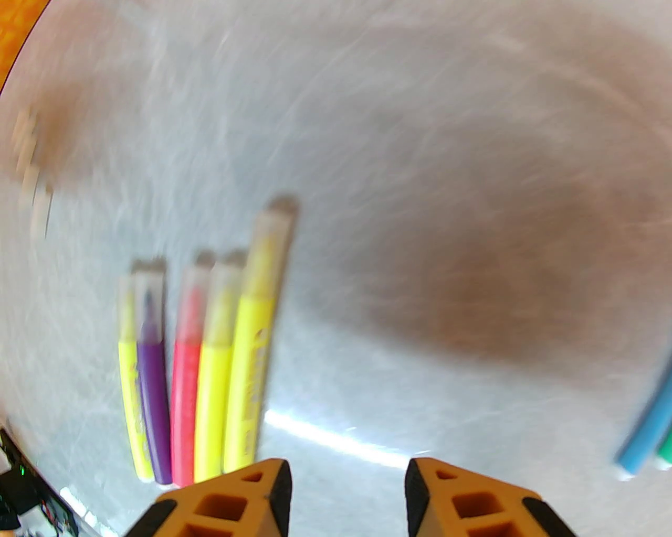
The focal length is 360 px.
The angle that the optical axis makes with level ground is 77 deg.
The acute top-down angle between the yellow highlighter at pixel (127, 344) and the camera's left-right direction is 88 deg.
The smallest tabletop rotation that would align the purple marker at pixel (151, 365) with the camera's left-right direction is 90 deg.
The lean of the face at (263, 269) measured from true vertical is 81 deg.
